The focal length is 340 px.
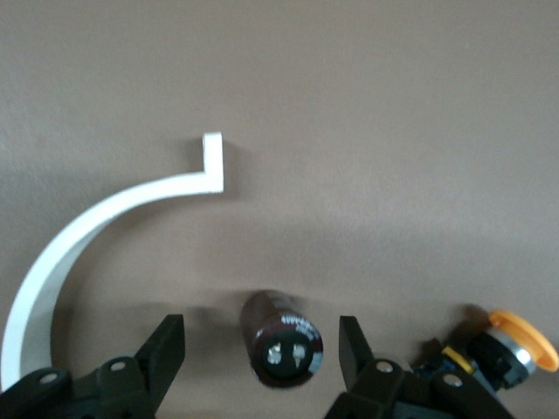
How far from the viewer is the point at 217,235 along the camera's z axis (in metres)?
0.17

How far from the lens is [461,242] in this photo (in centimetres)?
19.8

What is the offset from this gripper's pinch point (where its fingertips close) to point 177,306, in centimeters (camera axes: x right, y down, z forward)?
(-4.1, -1.6, 0.1)

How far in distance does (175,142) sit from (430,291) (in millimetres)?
162

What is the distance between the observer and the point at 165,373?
5.19 inches

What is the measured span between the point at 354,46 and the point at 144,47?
4.24 inches

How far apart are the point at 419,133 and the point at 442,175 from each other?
0.03 metres

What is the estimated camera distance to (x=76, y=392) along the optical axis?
0.341ft

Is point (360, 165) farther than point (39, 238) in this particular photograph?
Yes

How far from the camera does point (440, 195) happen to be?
19.5 cm

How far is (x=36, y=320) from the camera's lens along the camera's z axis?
137mm

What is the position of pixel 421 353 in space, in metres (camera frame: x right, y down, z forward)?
(0.080, 0.081, 0.194)

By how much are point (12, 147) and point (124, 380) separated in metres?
0.12

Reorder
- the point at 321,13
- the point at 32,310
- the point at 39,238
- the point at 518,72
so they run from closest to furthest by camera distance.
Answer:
the point at 32,310 < the point at 39,238 < the point at 321,13 < the point at 518,72

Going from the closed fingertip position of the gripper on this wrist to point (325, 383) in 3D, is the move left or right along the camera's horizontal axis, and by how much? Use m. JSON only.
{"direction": "right", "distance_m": 0.034}

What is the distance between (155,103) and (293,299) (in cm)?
12.0

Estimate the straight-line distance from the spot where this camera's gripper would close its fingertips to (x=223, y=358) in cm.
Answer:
2.4

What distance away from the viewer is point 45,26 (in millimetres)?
152

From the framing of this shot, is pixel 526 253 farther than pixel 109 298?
Yes

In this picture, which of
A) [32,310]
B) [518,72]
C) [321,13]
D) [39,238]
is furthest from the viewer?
[518,72]

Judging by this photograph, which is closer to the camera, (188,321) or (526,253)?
(188,321)

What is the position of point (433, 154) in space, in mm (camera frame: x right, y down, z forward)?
(87, -34, 194)

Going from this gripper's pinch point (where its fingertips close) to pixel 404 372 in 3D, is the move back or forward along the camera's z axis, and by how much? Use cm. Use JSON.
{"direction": "back", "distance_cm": 5.4}

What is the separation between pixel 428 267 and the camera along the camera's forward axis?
0.19 metres

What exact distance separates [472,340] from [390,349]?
1.82 inches

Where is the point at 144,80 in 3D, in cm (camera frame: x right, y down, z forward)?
(-6.6, -6.4, 16.1)

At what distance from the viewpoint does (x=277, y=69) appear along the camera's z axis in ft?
0.57
